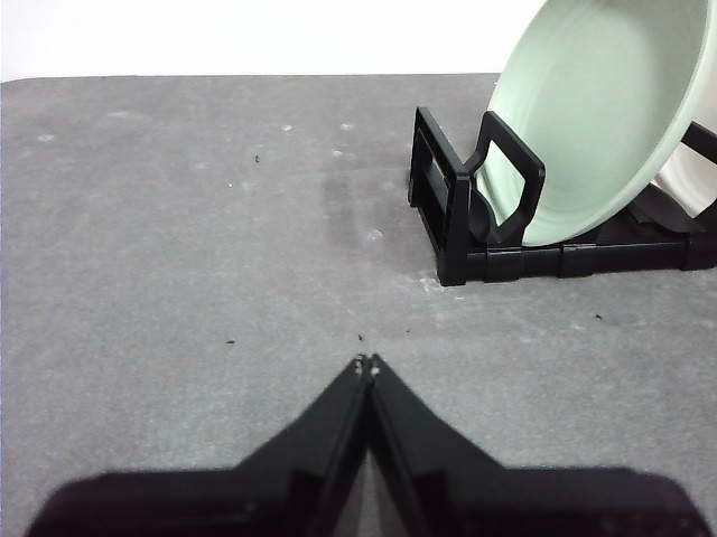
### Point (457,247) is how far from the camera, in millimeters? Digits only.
319

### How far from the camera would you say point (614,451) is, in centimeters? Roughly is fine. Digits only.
23

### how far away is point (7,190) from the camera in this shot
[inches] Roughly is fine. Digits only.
16

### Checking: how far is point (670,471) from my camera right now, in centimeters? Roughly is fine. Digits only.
22

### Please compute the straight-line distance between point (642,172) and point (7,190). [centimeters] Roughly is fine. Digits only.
46

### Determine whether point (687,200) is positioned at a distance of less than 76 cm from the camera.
yes

